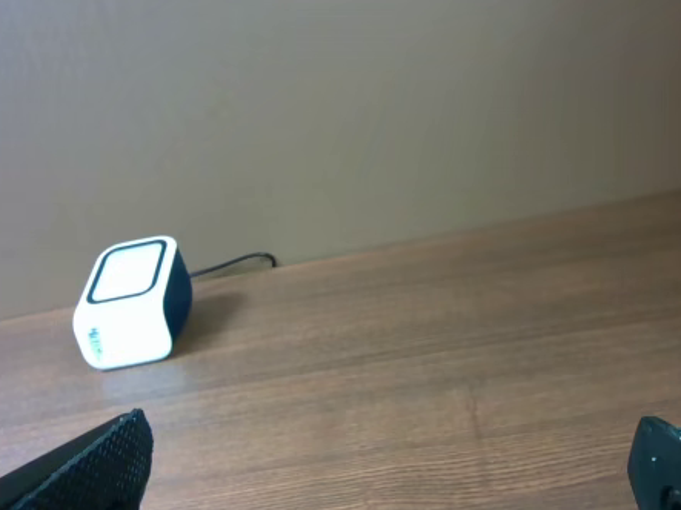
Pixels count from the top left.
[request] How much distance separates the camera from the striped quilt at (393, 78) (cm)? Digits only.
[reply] can't see any striped quilt
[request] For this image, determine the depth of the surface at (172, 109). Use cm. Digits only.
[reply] 57.9
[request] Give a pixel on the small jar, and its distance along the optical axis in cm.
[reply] can't see any small jar
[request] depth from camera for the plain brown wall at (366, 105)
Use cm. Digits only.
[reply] 57.2
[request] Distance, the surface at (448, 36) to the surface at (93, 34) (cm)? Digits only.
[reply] 37.6
